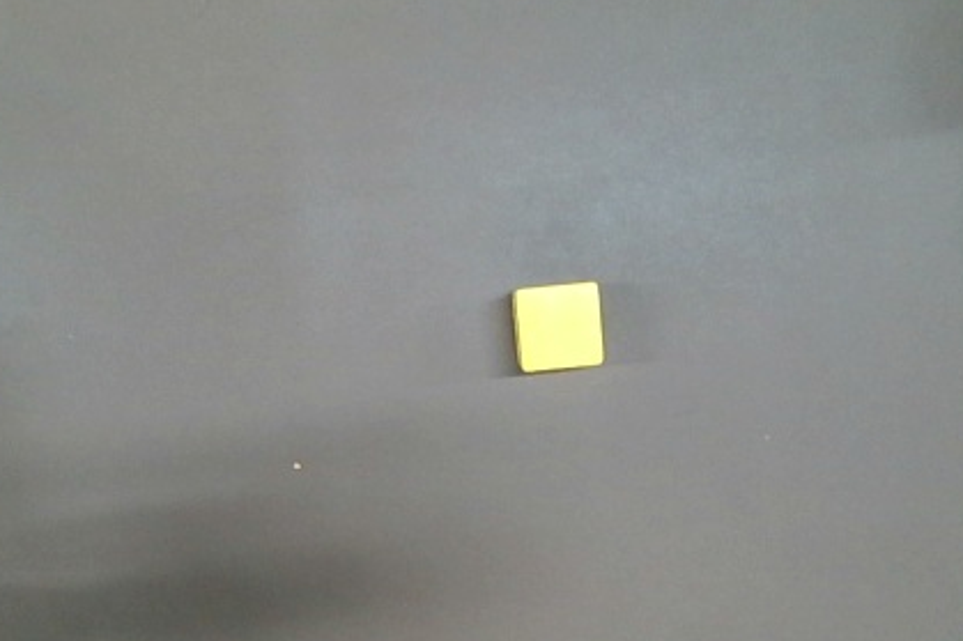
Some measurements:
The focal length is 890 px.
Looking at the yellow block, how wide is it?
5.2 centimetres.

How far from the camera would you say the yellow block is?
52.8 centimetres.

